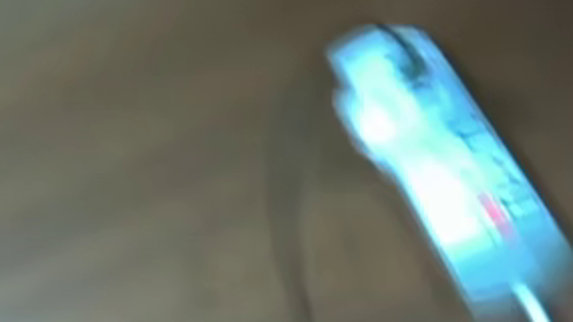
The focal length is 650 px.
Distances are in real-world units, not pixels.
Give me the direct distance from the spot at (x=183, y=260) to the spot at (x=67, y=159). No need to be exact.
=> I'd say 16 cm.
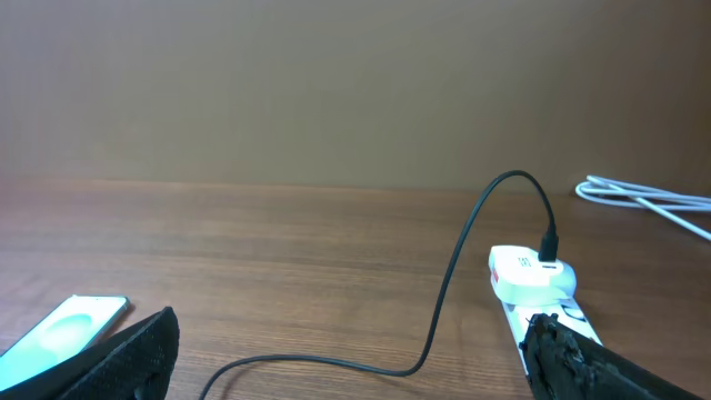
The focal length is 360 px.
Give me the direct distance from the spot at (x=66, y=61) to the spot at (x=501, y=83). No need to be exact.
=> I'd say 71 cm.
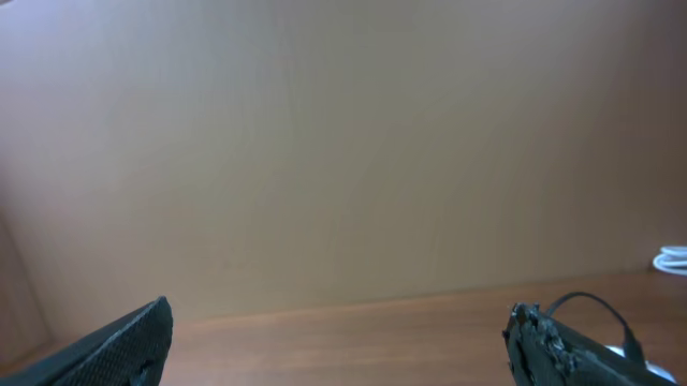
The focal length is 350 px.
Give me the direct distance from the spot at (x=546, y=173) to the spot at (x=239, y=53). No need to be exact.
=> I'd say 56 cm.
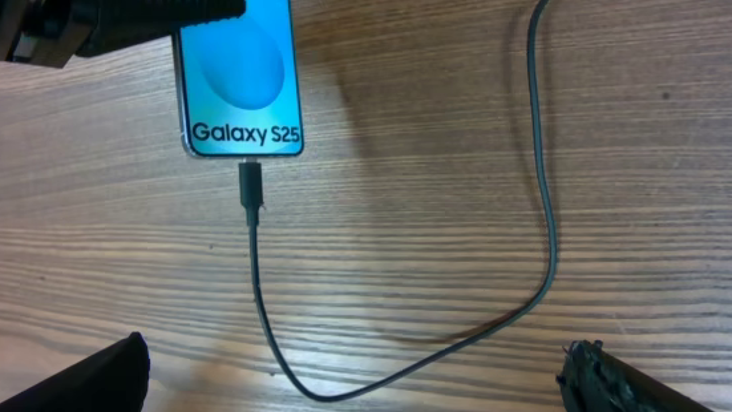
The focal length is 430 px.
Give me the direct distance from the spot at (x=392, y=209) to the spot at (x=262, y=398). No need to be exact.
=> I'd say 19 cm.
